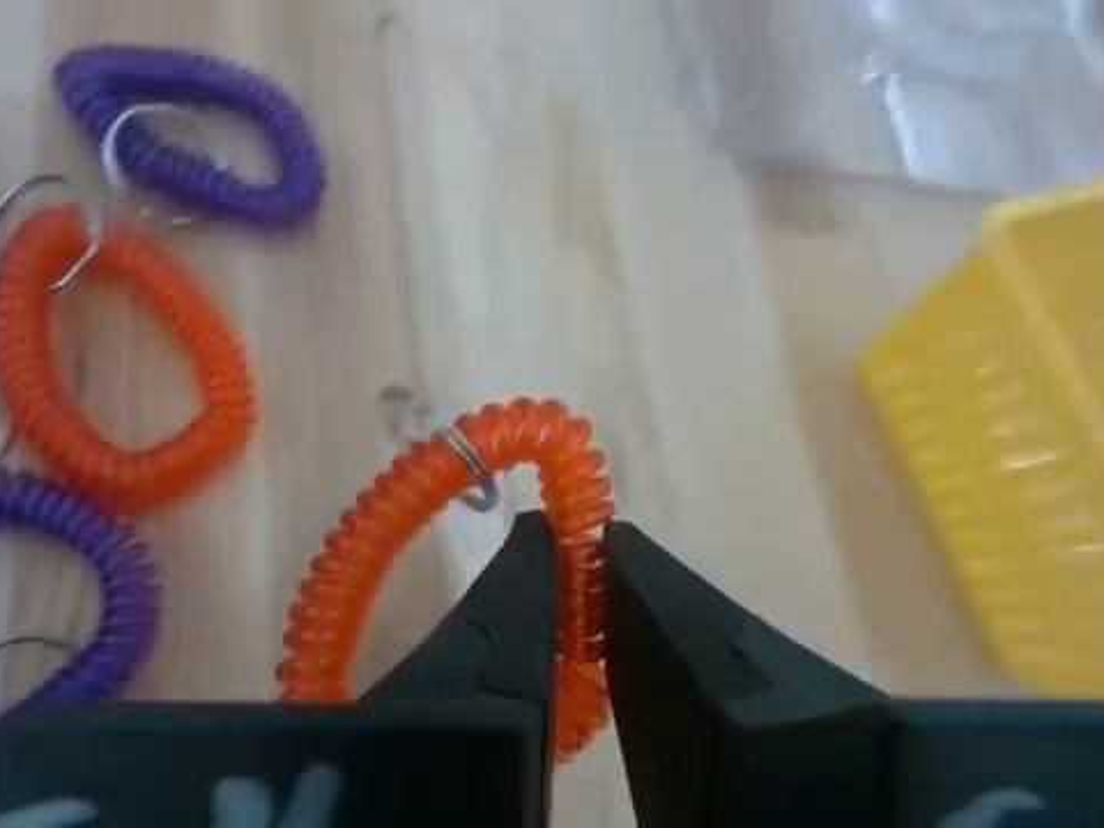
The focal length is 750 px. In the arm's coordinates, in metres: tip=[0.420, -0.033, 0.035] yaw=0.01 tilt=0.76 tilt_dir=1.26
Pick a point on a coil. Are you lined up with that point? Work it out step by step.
Coil: at (569, 497)
Going straight down, the gripper lands at: (486, 589)
Gap right in the picture ~ -0.003 m
Gap up in the picture ~ 0.005 m
Picture right, in the arm's axes = (cos(yaw), sin(yaw)) = (cos(0.01), sin(0.01)) = (1.000, 0.010)
Picture up, in the arm's axes = (-sin(yaw), cos(yaw)) = (-0.010, 1.000)
Move = gap right * picture right + gap up * picture up = -0.003 * (1.000, 0.010) + 0.005 * (-0.010, 1.000) = (-0.003, 0.005) m
Goal = tip + move = (0.420, -0.033) + (-0.003, 0.005) = (0.417, -0.028) m
Distance to move = sqrt((-0.003)**2 + 0.005**2) = 0.006 m
Lined up (within 0.02 m)? 0.006 < 0.02, so yes
